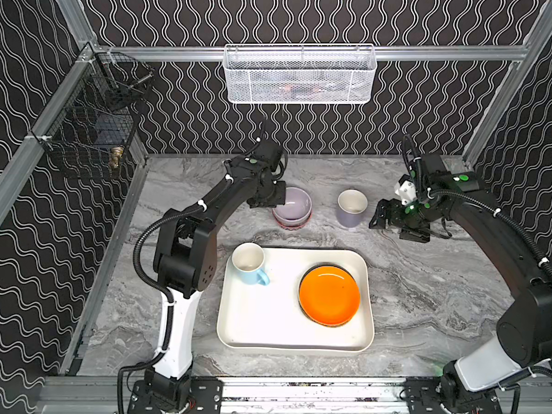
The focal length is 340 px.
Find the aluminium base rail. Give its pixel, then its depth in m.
(250, 400), 0.768 m
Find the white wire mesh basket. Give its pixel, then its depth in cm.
(299, 74), 61.7 cm
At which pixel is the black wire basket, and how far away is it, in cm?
(96, 125), 92.6 cm
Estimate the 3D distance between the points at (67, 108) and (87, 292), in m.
0.50
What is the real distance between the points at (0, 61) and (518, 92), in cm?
127.9
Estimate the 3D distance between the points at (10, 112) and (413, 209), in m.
0.83
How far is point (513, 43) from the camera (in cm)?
94.6
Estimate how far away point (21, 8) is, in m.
0.71
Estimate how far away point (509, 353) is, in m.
0.49
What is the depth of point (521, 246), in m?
0.49
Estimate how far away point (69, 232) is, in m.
0.87
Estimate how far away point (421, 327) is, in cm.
86.0
